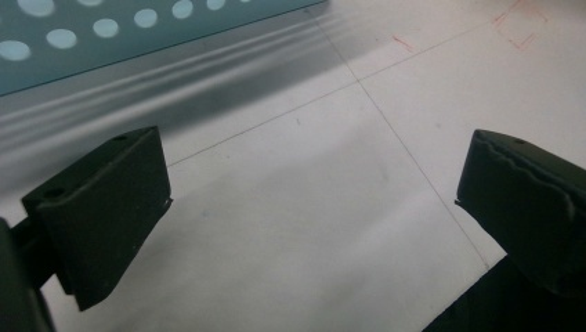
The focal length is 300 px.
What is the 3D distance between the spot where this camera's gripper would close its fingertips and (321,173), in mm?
30

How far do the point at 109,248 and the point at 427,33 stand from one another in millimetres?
194

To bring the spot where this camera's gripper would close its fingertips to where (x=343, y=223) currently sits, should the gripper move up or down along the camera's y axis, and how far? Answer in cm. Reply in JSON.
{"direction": "down", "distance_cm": 2.9}

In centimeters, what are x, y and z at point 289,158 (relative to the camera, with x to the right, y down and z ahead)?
(-0.2, -0.3, 13.5)

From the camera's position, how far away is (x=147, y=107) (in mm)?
129

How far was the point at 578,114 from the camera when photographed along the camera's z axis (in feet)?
0.59

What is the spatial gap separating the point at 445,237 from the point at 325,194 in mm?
59

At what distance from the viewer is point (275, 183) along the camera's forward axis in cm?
12.9

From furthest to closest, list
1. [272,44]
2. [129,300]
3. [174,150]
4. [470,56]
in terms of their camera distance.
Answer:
[470,56]
[272,44]
[174,150]
[129,300]

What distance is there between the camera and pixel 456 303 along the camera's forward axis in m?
0.13

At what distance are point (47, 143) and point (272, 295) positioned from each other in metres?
0.11

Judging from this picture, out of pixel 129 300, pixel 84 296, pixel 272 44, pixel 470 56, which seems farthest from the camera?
pixel 470 56

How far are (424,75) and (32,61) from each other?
0.591 feet

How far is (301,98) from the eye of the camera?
146 millimetres

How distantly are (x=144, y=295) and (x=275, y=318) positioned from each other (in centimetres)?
4.8

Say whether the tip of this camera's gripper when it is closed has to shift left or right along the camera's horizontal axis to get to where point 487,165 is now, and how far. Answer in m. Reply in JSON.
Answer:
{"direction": "right", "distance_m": 0.046}

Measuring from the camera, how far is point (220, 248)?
4.56 inches

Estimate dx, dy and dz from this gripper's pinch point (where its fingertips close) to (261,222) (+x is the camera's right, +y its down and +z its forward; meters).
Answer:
(-0.017, 0.027, 0.015)

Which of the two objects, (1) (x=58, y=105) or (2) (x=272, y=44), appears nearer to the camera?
(1) (x=58, y=105)

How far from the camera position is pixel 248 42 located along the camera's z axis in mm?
152

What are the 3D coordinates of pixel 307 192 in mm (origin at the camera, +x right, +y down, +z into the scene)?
(6, 12, 131)

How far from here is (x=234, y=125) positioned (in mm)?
135

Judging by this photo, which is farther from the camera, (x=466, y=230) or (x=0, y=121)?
(x=466, y=230)

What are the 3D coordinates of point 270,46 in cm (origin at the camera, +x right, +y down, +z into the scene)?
(-1.2, -6.1, 15.3)

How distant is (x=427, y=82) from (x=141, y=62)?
0.483 feet

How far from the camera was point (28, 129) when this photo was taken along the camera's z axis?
11.7 centimetres

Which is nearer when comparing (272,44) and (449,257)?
(449,257)
